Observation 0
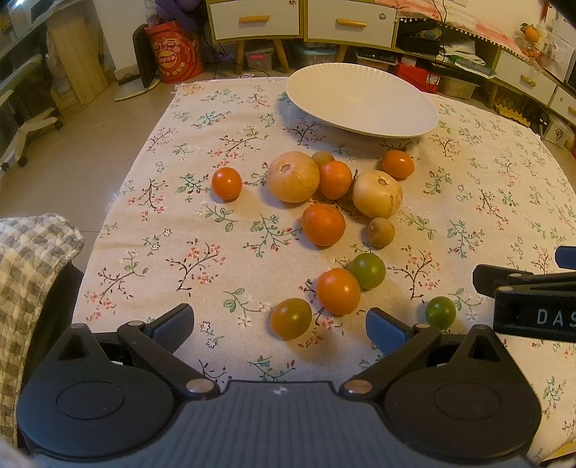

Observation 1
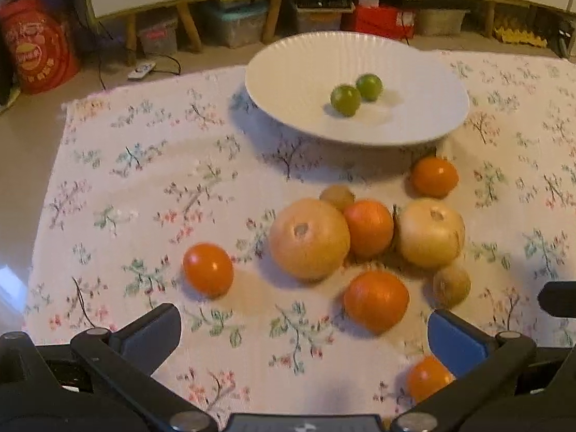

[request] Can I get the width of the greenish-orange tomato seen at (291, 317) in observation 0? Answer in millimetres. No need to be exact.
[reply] Side to side, the width of the greenish-orange tomato seen at (291, 317) in observation 0 is about 33 millimetres.
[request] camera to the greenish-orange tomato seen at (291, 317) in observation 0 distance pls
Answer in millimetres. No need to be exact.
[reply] From where the picture was taken, the greenish-orange tomato seen at (291, 317) in observation 0 is about 187 millimetres away.
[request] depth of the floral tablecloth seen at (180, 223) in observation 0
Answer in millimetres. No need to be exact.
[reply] Relative to the camera, the floral tablecloth seen at (180, 223) in observation 0 sits at a depth of 256 millimetres.
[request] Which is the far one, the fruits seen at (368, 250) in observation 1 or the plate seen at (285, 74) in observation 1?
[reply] For the fruits seen at (368, 250) in observation 1 versus the plate seen at (285, 74) in observation 1, the deeper object is the plate.
